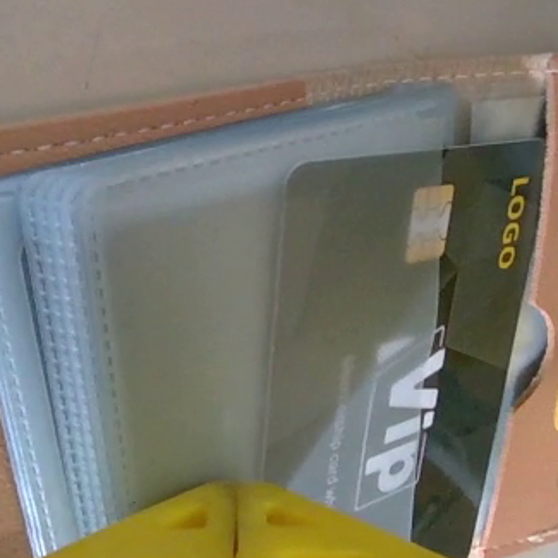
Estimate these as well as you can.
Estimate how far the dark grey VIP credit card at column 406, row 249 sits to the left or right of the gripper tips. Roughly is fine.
Right: 2 centimeters
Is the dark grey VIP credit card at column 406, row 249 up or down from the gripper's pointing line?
Up
